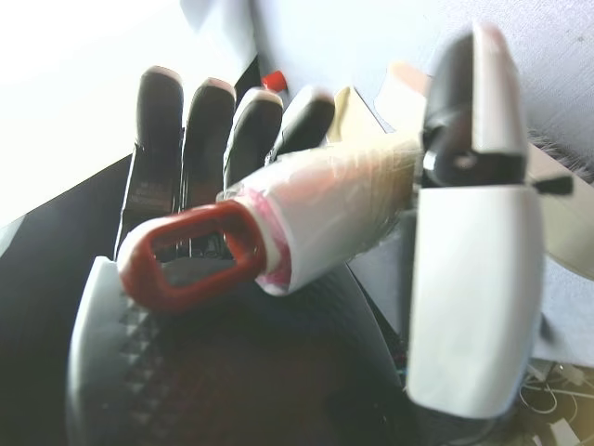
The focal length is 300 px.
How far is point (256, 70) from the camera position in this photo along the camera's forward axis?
0.609 metres
